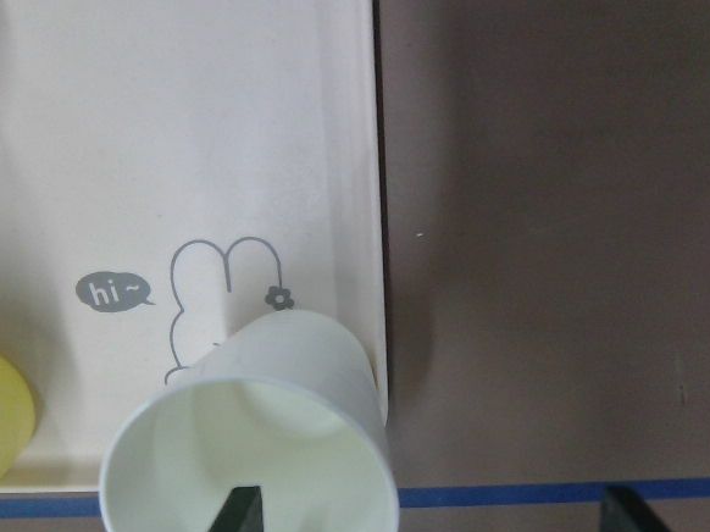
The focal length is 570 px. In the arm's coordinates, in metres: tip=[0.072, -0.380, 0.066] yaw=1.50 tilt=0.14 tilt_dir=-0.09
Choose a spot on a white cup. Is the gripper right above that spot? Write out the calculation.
White cup: at (275, 411)
Going straight down, the gripper lands at: (425, 392)
Gap right in the picture ≈ -0.062 m
Gap up in the picture ≈ -0.006 m
Picture right, in the arm's axes = (cos(yaw), sin(yaw)) = (cos(1.50), sin(1.50)) = (0.071, 0.997)
Picture up, in the arm's axes = (-sin(yaw), cos(yaw)) = (-0.997, 0.071)
Move = gap right × picture right + gap up × picture up = -0.062 × (0.071, 0.997) + (-0.006) × (-0.997, 0.071) = (0.002, -0.062) m
Target = tip + move = (0.072, -0.380) + (0.002, -0.062) = (0.074, -0.442) m
Distance to move = √(0.002² + (-0.062)²) = 0.062 m
Lined up (within 0.02 m)? 0.062 ≥ 0.02, so no
